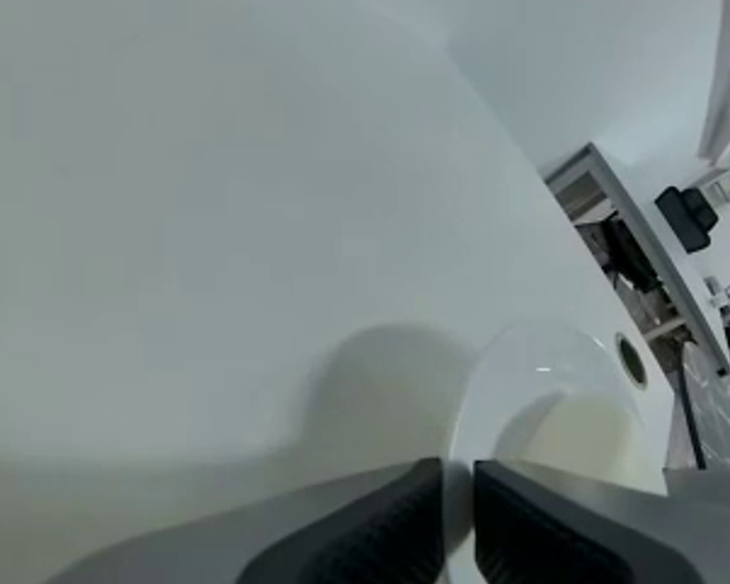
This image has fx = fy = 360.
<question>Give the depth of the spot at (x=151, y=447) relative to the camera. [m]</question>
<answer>0.105</answer>
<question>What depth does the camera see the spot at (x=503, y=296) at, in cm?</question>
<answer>24.6</answer>
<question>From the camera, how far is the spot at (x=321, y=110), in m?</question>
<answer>0.232</answer>
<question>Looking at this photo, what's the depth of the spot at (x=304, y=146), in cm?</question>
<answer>20.7</answer>
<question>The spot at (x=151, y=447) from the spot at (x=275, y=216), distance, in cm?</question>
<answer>10.9</answer>
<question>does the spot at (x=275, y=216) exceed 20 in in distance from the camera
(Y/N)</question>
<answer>N</answer>
